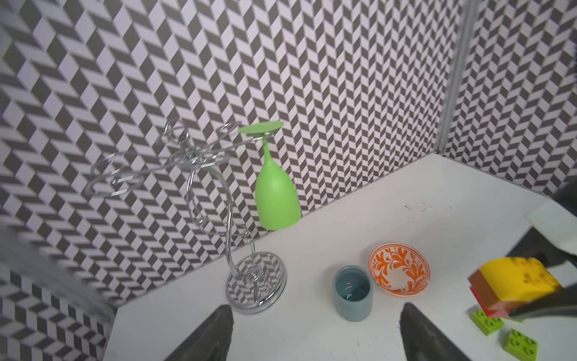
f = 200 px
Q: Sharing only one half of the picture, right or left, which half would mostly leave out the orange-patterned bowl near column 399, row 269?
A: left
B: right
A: A
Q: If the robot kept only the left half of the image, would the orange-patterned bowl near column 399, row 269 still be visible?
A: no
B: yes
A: A
